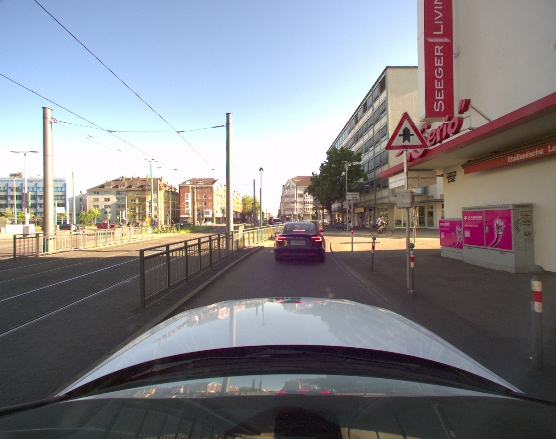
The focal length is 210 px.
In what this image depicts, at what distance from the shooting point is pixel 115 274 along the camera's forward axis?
559 cm

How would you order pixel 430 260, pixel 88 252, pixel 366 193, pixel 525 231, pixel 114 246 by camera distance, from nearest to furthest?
pixel 525 231, pixel 430 260, pixel 88 252, pixel 114 246, pixel 366 193

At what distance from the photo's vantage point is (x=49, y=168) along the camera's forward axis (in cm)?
929

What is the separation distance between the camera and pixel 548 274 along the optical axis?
490cm

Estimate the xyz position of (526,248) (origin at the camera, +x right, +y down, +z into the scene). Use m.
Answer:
(6.14, 0.76, 5.23)

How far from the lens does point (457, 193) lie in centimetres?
737

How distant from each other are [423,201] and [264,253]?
72.0ft

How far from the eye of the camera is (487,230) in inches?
229

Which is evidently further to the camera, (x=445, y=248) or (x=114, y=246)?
(x=114, y=246)

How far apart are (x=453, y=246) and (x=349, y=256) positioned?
344 centimetres

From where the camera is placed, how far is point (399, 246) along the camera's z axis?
1062cm

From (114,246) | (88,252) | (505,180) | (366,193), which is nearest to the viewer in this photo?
(505,180)

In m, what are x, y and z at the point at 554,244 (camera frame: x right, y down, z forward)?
(6.29, 0.60, 4.79)

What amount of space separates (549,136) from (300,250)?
654cm

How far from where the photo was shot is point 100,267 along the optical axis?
644 centimetres

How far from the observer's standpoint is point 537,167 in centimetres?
508

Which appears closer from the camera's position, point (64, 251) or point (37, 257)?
point (37, 257)

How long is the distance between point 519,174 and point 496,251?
2.08m

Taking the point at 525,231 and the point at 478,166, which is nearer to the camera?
the point at 525,231

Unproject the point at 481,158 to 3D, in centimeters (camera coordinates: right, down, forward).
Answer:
(577, -171, 601)

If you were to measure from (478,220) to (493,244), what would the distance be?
76cm

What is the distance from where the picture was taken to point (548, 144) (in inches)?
179

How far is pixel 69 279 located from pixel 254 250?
5940mm
